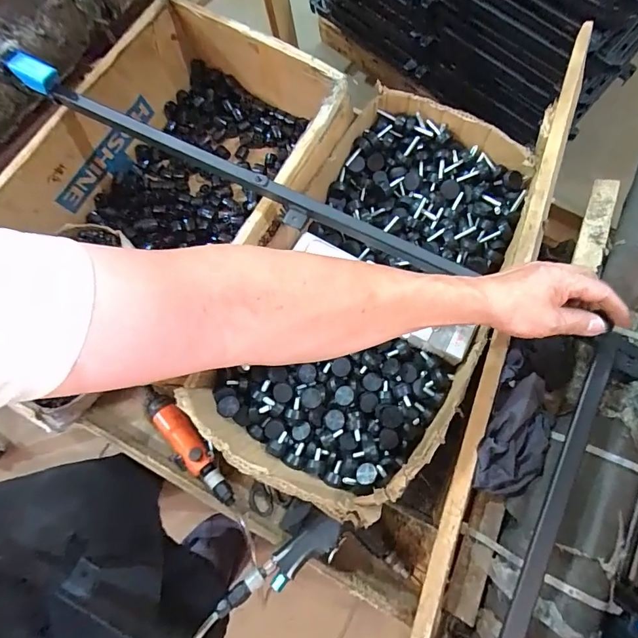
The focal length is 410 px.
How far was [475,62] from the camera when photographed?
116.2 centimetres

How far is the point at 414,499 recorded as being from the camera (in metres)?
0.644

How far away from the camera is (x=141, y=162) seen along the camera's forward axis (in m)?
0.795

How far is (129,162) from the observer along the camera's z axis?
0.791 meters

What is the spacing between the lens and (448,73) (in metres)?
1.243

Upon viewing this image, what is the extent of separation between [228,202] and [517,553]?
2.228 feet

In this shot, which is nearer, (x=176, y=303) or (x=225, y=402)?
(x=176, y=303)

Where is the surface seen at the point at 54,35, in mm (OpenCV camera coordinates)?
(-422, -463, 701)

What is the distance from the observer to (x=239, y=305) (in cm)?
31.9

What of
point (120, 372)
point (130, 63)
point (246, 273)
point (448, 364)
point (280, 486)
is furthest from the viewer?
point (130, 63)

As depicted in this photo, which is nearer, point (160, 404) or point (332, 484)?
point (332, 484)

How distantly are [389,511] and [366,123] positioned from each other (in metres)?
0.635

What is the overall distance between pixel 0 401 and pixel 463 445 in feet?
1.388

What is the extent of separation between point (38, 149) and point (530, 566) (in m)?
0.822

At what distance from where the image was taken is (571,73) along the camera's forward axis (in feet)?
1.788

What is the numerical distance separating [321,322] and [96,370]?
15.8cm

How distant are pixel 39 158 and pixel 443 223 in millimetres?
610

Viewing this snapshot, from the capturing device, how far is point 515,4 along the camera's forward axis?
3.135 feet

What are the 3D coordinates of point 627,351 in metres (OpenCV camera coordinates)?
(0.349, 0.038, 0.423)

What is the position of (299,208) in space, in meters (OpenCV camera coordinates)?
(-0.021, -0.142, 0.523)

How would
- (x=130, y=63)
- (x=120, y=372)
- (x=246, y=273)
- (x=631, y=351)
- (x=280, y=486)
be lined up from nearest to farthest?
(x=120, y=372), (x=246, y=273), (x=631, y=351), (x=280, y=486), (x=130, y=63)

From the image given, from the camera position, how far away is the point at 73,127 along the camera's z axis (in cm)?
65.5
